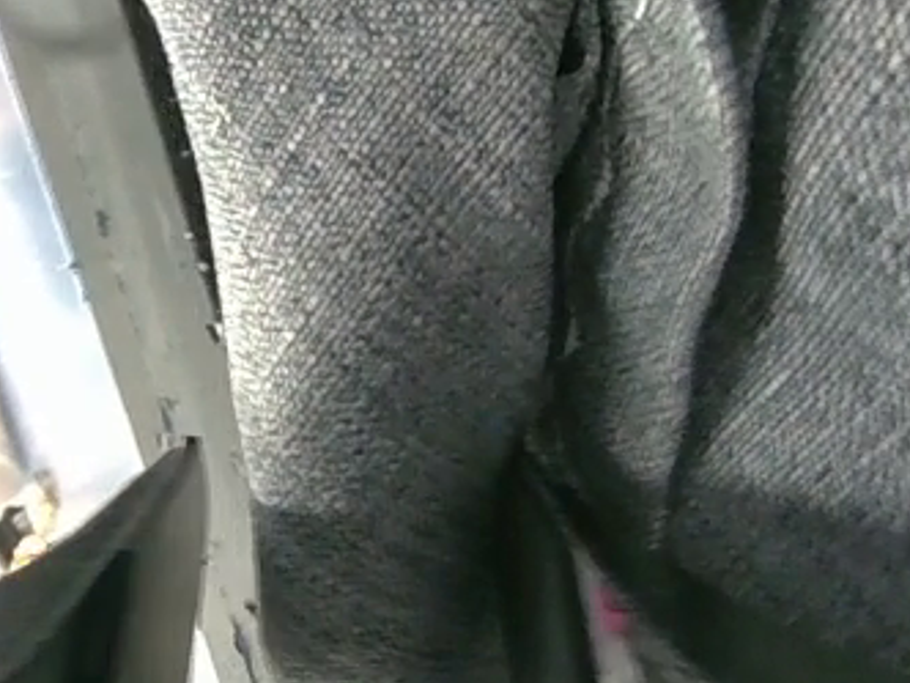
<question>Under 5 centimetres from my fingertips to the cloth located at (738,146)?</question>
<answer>No.</answer>
